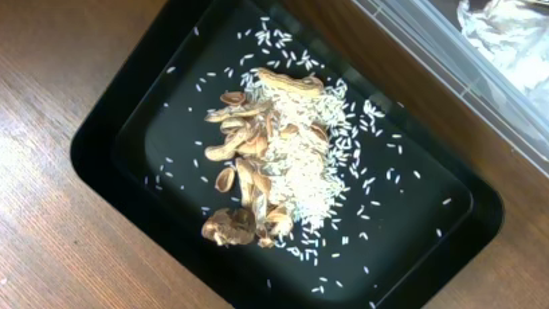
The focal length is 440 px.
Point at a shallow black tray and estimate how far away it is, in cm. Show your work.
Position in the image: (435, 221)
Opposite edges: (133, 52), (428, 300)
Size in pixels = sqrt((428 - 133)**2 + (300 - 52)**2) = 385 px
Actual size ~ 27.6 cm
Distance from the camera = focal length * actual size / size in pixels = 440 * 27.6 / 385 = 31.5 cm
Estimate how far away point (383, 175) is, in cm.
33.2
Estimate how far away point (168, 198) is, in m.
0.36
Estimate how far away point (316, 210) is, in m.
0.34
